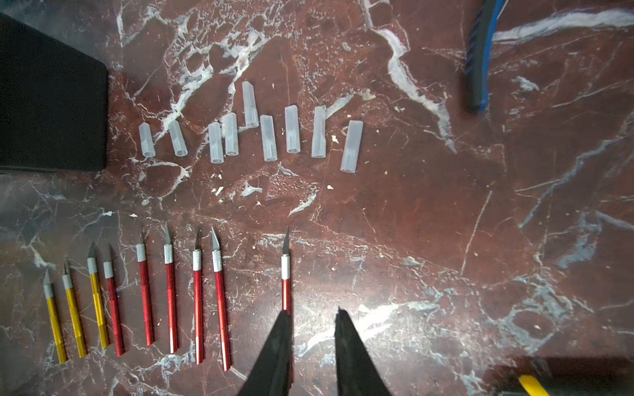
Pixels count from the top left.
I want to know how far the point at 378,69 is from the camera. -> 0.187 m
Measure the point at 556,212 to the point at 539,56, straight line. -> 0.098 m
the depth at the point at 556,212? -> 0.147 m
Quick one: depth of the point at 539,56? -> 0.151 m
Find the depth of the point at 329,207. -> 0.201 m
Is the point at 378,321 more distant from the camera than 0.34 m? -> no
